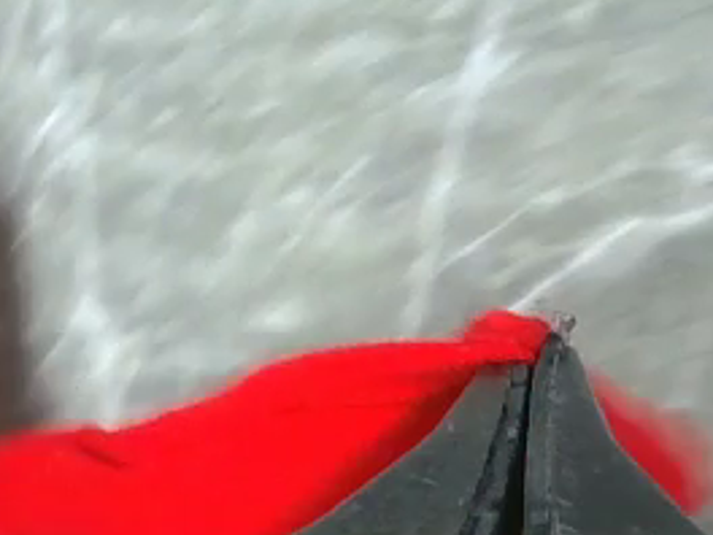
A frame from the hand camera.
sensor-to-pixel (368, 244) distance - 419 mm
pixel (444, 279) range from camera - 407 mm
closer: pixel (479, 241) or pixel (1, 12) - Pixel (479, 241)
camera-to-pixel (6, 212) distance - 464 mm
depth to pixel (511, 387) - 127 mm
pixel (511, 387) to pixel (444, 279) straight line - 281 mm
